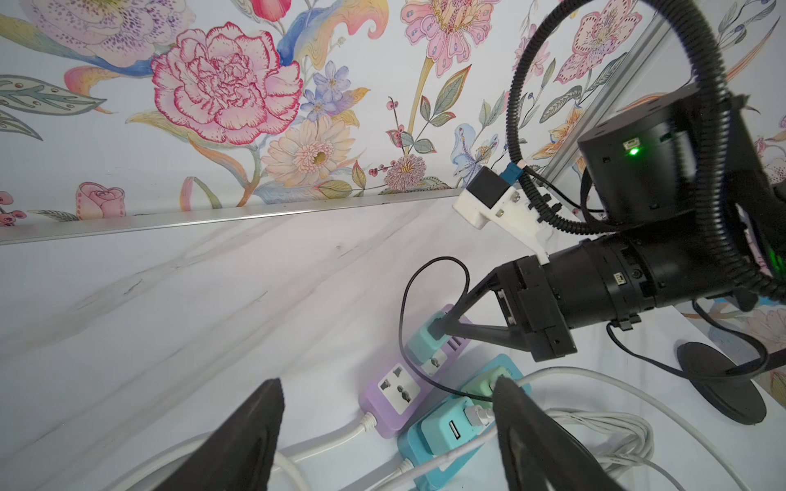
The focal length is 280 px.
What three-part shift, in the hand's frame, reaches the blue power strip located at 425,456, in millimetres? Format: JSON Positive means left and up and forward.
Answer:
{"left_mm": -32, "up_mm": -182, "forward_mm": 73}
